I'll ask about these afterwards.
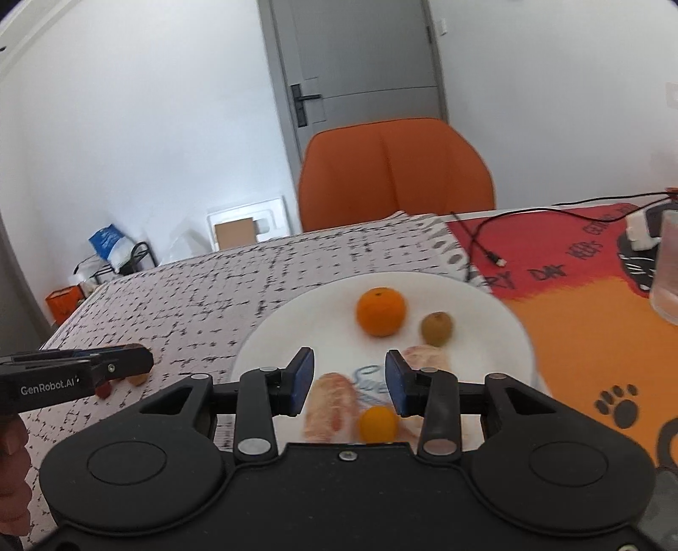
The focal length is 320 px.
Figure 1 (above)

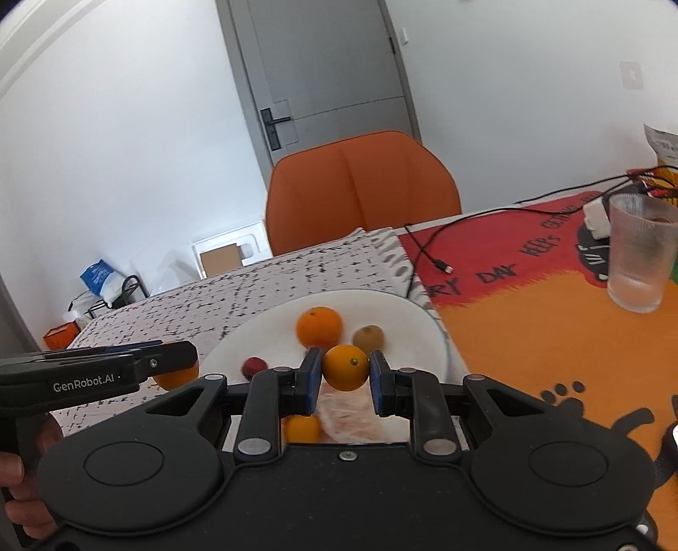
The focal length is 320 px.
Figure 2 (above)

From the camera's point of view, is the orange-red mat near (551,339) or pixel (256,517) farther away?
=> That would be the orange-red mat near (551,339).
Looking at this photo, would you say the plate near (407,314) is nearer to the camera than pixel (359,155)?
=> Yes.
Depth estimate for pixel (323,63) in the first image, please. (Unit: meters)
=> That's 1.333 meters.
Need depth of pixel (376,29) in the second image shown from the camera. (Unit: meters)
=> 1.305 meters.
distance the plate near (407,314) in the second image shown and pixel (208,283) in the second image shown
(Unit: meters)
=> Estimated: 0.400 meters.
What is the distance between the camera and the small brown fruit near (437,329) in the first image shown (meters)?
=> 0.232 meters.
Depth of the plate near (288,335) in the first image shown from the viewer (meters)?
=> About 0.254 meters.
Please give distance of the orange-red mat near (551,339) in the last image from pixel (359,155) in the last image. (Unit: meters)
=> ~0.674 meters
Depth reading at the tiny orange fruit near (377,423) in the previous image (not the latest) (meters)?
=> The depth is 0.170 meters.
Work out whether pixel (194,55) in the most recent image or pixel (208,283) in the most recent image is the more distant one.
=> I'd go with pixel (194,55) in the most recent image.
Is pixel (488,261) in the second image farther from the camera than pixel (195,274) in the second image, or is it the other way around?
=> Pixel (195,274) in the second image.
